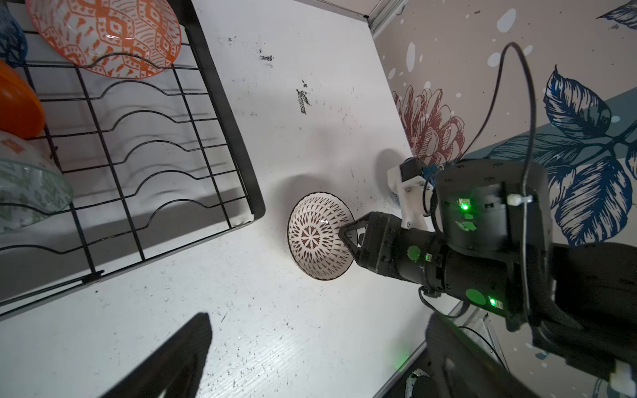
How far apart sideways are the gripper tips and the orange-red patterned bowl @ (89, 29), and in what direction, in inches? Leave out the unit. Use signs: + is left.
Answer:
9.8
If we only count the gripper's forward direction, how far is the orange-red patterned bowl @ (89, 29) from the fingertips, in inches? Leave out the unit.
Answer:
9.4
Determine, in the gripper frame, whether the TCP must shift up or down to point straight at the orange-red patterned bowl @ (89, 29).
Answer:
up
